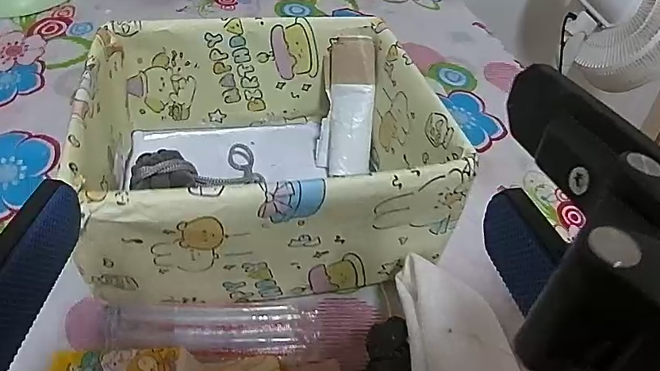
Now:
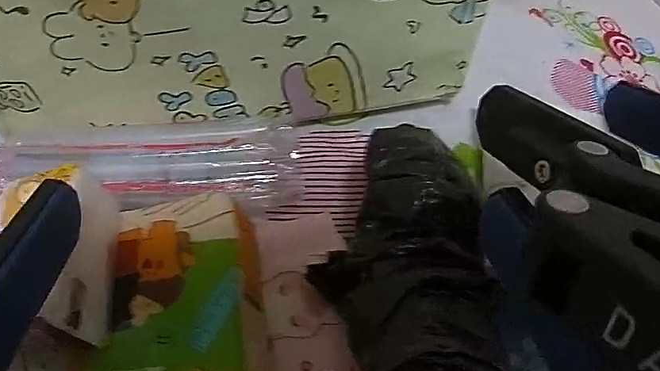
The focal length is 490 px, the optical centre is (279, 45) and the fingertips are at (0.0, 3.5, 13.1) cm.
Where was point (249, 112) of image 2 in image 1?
[283, 290]
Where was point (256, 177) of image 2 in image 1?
[292, 346]
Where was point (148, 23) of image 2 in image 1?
[226, 249]
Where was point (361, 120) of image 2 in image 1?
[360, 289]
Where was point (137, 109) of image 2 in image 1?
[206, 291]
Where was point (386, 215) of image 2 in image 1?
out of view
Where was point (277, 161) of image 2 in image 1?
[305, 335]
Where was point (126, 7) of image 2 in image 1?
[213, 242]
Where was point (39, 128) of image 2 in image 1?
[132, 299]
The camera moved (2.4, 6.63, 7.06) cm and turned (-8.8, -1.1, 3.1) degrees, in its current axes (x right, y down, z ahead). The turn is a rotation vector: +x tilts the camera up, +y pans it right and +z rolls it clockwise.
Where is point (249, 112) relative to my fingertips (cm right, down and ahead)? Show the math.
In image 1: (283, 290)
Lens distortion: too large to triangulate
Depth ≈ 18.2 cm
Right of the camera = (x - centre x) * depth / focal length = (249 - 279) * 18.2 / 490 = -1.1 cm
Down from the camera = (y - centre y) * depth / focal length = (112 - 45) * 18.2 / 490 = 2.5 cm
From the fingertips = (right, down, depth) - fingertips = (-1.1, 2.5, 18.2) - (0.0, 3.5, 13.1) = (-1.1, -1.0, 5.1) cm
Would the fingertips close on that exact spot? no
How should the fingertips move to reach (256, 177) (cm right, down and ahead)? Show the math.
In image 1: (292, 346)
Lens distortion: too large to triangulate
Depth ≈ 16.2 cm
Right of the camera = (x - centre x) * depth / focal length = (256 - 279) * 16.2 / 490 = -0.8 cm
Down from the camera = (y - centre y) * depth / focal length = (177 - 45) * 16.2 / 490 = 4.4 cm
From the fingertips = (right, down, depth) - fingertips = (-0.8, 4.4, 16.2) - (0.0, 3.5, 13.1) = (-0.8, 0.9, 3.1) cm
Would the fingertips close on that exact spot? no
